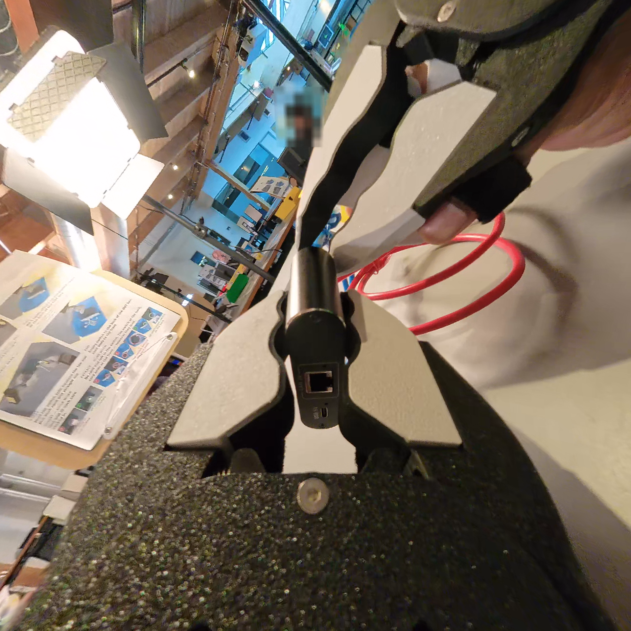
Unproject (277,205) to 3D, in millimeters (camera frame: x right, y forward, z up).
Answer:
(-709, 4946, 2060)

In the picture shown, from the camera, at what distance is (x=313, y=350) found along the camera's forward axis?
0.096 metres

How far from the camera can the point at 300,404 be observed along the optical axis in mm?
111

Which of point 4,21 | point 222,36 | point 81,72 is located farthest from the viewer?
point 222,36

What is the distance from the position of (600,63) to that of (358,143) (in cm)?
8.3

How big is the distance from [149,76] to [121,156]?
489.4 cm

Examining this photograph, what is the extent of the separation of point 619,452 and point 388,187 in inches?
5.27

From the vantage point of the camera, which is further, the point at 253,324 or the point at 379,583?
the point at 253,324

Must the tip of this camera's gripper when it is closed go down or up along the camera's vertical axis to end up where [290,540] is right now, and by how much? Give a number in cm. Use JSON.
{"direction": "down", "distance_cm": 4.8}

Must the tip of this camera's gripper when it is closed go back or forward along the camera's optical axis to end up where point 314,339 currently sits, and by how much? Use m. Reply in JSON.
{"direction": "back", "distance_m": 0.050}

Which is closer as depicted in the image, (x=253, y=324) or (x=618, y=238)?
(x=253, y=324)

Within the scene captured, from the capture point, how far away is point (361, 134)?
120 millimetres

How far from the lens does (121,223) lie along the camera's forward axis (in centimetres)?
405.7

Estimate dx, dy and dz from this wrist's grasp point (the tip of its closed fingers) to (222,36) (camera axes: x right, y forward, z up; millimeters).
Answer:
(-1746, 4800, 5197)

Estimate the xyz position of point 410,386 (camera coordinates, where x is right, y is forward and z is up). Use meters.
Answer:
(0.028, 0.076, -0.021)

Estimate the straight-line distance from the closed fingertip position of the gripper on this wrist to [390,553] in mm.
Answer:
113

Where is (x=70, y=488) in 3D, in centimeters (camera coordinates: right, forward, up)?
(-362.3, 392.0, -255.7)

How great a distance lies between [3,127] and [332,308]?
0.650m

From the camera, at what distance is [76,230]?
3.326 m

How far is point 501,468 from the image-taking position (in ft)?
0.189

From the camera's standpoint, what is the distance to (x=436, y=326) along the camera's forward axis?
16.7 cm

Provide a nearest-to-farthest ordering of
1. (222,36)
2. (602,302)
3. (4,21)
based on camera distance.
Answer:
(602,302) → (4,21) → (222,36)

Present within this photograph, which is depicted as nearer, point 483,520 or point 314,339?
point 483,520

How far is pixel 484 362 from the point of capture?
0.520 feet

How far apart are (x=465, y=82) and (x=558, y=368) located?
0.425ft

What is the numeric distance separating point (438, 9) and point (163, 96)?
262.72 inches

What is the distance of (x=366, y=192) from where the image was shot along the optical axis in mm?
115
